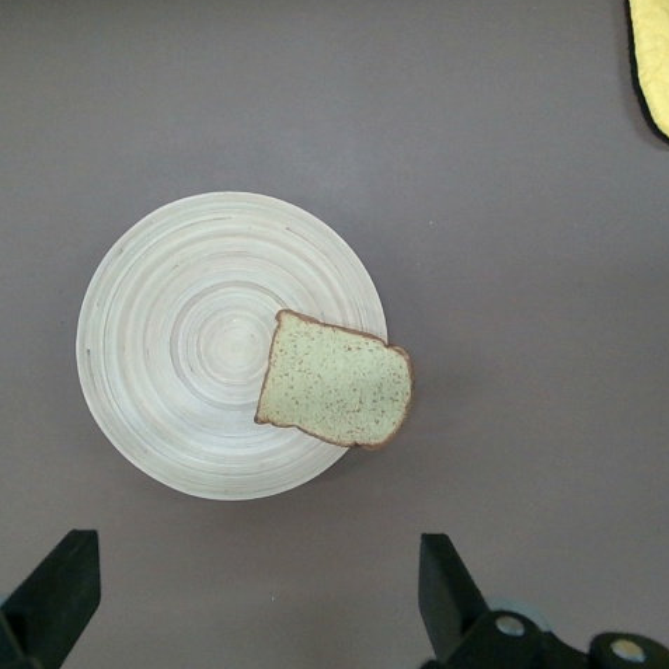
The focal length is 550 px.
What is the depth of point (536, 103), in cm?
52.5
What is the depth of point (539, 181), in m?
0.533
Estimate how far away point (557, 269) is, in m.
0.541
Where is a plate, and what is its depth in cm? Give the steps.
Location: (187, 293)
Edges: (174, 487), (278, 199)
Size in pixels = sqrt((278 - 174)^2 + (487 - 199)^2) = 306 px
Actual size: about 30.0 cm
Distance = focal length * actual size / size in pixels = 550 * 30.0 / 306 = 53.9 cm
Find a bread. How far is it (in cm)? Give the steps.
Location: (337, 384)
Edges: (268, 364), (408, 404)
Size in pixels = sqrt((408 - 268)^2 + (404 - 364)^2) = 146 px
Actual size: about 13.8 cm
Distance = focal length * actual size / size in pixels = 550 * 13.8 / 146 = 52.0 cm
